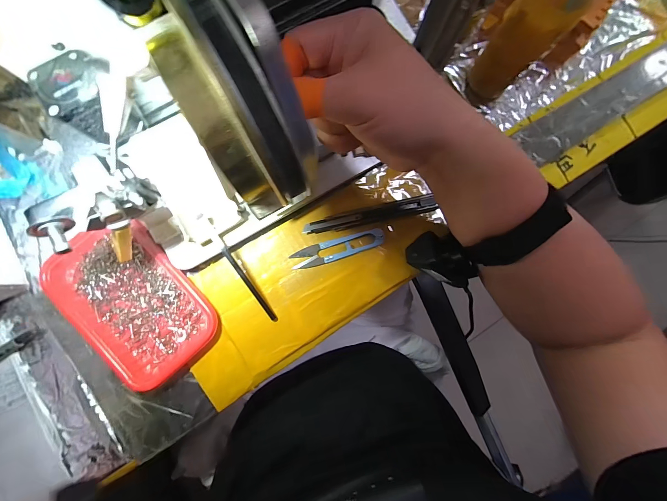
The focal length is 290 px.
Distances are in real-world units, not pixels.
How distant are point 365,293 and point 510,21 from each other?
298mm

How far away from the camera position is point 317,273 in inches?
12.42

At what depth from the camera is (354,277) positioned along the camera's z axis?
31.9 centimetres

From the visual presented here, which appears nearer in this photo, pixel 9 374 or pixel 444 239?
pixel 444 239

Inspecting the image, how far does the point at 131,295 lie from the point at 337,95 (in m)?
0.289

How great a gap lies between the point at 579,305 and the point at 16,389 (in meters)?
0.535

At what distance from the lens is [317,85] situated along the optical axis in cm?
16.4

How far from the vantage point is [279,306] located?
1.018 ft

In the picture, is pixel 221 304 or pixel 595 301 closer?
pixel 595 301

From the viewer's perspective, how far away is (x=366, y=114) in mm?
166

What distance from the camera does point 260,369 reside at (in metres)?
0.306

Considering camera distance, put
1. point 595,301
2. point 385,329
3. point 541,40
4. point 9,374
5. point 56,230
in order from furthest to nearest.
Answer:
point 385,329
point 9,374
point 541,40
point 595,301
point 56,230

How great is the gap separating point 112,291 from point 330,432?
0.277 meters

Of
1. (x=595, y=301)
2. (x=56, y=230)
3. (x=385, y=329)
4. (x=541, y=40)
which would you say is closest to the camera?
(x=56, y=230)

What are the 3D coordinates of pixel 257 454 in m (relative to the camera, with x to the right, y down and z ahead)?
(-0.082, 0.220, 0.313)

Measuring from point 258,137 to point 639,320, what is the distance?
314 millimetres

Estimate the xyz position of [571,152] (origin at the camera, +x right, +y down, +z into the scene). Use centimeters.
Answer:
(25.7, -10.5, 31.3)

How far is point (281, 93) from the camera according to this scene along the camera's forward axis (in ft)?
0.450

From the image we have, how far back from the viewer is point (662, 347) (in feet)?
0.744

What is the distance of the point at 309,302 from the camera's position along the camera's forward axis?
31.5 centimetres

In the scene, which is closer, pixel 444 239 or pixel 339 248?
pixel 444 239

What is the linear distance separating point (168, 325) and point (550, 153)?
17.28 inches

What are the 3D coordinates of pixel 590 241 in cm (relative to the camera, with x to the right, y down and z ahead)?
(20.3, -0.7, 22.8)
